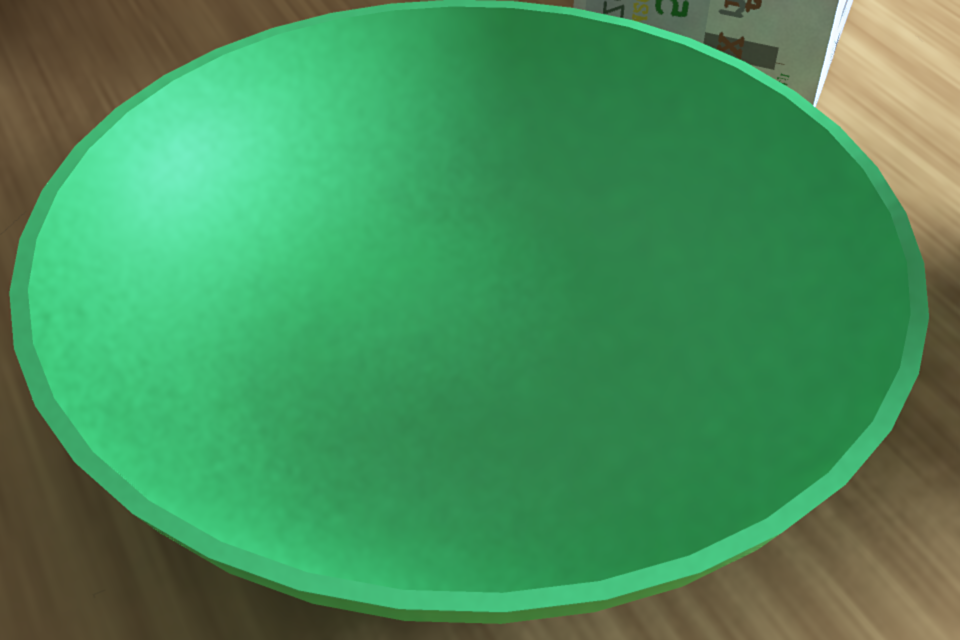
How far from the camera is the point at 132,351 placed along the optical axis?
22.3 centimetres

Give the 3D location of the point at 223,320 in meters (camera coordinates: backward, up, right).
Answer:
(-0.243, 0.000, -0.052)

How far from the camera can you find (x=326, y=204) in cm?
26.8

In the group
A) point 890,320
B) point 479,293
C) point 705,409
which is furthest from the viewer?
point 479,293

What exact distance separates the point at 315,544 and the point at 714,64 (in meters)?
0.134

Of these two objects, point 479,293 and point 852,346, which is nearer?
point 852,346

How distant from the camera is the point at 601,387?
9.28 inches

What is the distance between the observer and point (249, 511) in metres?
0.203

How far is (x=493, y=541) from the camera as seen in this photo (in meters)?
0.208

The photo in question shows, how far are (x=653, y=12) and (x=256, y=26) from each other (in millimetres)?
112

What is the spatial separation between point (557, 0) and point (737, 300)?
0.141 metres

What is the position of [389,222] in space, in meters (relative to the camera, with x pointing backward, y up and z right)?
(-0.270, 0.022, -0.020)

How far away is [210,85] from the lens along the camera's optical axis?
0.842 ft

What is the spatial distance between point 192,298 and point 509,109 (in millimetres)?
86

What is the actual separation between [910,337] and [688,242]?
68 millimetres

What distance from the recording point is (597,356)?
242 mm

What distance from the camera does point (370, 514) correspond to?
0.700 ft

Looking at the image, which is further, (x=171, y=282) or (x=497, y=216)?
(x=497, y=216)

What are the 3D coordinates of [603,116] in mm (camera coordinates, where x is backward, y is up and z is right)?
(-273, 46, 28)

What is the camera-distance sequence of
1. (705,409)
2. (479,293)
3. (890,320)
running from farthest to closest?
(479,293) > (705,409) > (890,320)

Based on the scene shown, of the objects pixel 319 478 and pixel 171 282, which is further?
pixel 171 282

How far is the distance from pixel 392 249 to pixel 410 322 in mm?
23

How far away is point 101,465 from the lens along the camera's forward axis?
0.583ft
